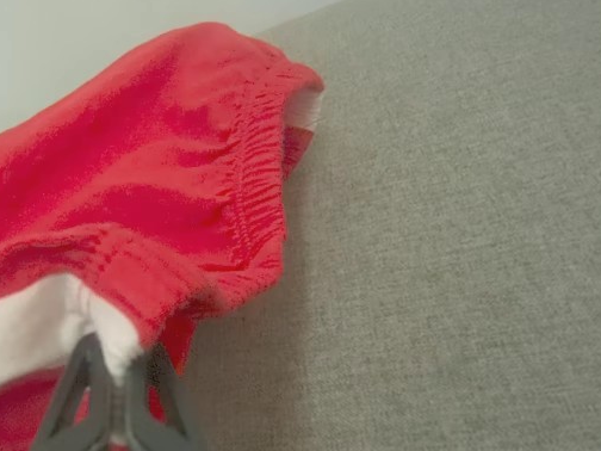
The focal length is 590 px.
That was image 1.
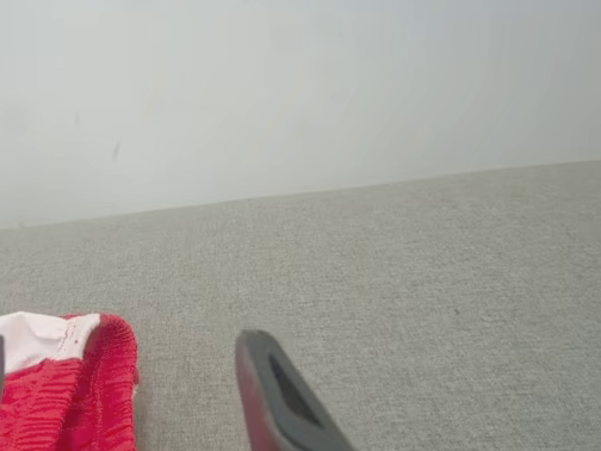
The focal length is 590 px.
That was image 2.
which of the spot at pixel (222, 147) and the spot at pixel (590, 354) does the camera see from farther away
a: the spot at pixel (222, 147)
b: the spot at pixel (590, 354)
a
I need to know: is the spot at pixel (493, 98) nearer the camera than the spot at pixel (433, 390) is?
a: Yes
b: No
b
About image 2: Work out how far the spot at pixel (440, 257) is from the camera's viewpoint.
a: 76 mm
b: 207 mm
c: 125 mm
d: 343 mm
d
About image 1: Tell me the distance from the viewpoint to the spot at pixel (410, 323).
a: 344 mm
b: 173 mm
b
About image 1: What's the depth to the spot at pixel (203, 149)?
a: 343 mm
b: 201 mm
b
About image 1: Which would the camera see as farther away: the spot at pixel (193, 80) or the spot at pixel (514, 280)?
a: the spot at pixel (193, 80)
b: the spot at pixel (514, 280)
a
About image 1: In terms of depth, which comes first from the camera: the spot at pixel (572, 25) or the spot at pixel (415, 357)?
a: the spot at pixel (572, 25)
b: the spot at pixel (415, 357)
b
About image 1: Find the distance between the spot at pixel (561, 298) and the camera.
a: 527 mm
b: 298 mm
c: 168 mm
c
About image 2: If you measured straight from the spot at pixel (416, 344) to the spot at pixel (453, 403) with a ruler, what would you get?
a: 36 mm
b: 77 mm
a
